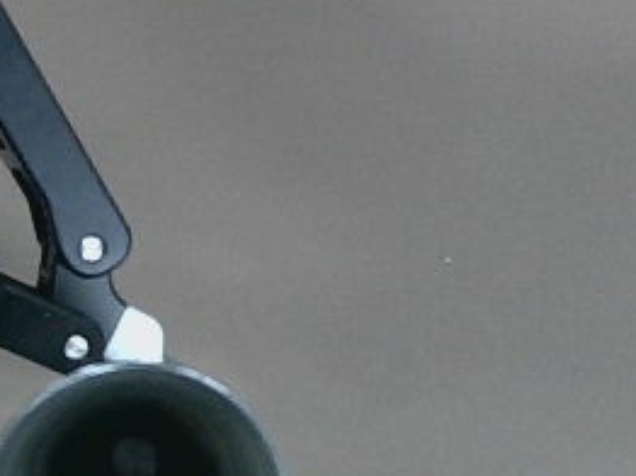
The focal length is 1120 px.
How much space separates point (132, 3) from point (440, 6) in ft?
0.33

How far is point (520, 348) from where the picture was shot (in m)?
0.36

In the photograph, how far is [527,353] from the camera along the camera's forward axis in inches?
14.06

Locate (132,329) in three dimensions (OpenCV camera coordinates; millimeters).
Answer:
(-34, 17, 203)

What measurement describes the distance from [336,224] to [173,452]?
17.6 cm

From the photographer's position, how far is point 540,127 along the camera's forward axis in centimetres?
36.5

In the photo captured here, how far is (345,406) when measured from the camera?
35.5 cm

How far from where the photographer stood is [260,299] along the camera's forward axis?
35.8 centimetres

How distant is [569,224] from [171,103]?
5.22 inches

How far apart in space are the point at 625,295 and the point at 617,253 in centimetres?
1.3

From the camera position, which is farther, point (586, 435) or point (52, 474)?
point (586, 435)

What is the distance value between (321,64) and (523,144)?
69mm

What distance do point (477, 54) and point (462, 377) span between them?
0.10m

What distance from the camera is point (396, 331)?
0.36 metres

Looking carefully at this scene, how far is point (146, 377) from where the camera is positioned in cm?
16.8

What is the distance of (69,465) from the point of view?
18.8 centimetres

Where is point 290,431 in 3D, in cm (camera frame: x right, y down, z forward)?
(-0.9, 6.1, 35.5)

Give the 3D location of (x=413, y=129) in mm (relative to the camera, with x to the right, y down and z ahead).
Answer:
(30, -35, 365)

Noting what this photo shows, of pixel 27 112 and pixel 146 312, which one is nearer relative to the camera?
pixel 27 112

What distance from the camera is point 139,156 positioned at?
36.4 cm

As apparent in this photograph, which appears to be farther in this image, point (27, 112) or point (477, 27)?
point (477, 27)
